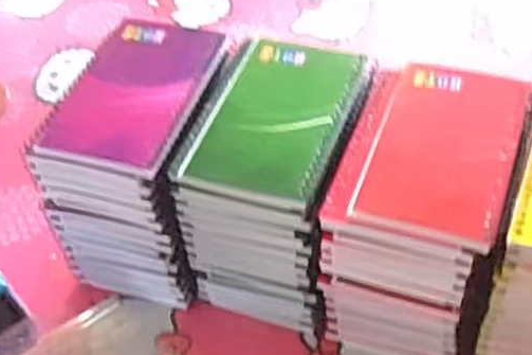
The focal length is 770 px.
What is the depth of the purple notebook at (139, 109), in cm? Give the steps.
Edge pixels: (33, 154), (224, 37)
Actual size ≈ 14.8 cm
Size in pixels = √((224 - 33)² + (154 - 37)²) = 224 px
Depth = focal length × actual size / size in pixels = 770 × 14.8 / 224 = 50.9 cm
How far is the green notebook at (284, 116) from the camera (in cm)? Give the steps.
Edge pixels: (307, 44), (237, 198)
Actual size ≈ 10.7 cm
Size in pixels = √((307 - 237)² + (198 - 44)²) = 169 px
Depth = focal length × actual size / size in pixels = 770 × 10.7 / 169 = 48.8 cm
